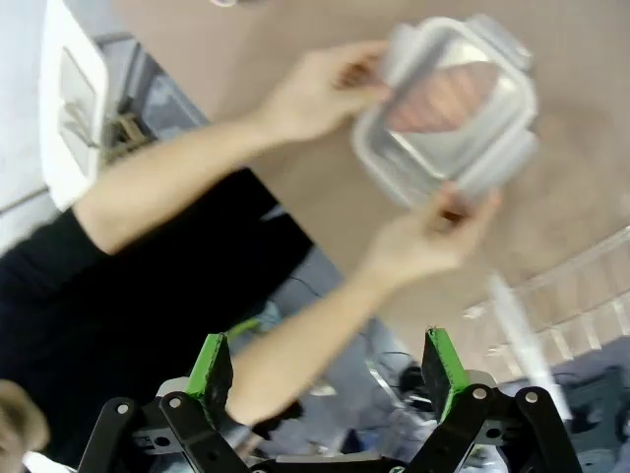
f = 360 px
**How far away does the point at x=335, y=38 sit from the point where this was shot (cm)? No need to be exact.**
The depth is 41 cm.

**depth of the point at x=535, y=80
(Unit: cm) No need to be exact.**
I'd say 31 cm.

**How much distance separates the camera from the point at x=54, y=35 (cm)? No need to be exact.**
Roughly 81 cm from the viewpoint.

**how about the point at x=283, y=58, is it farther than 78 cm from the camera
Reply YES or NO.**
NO

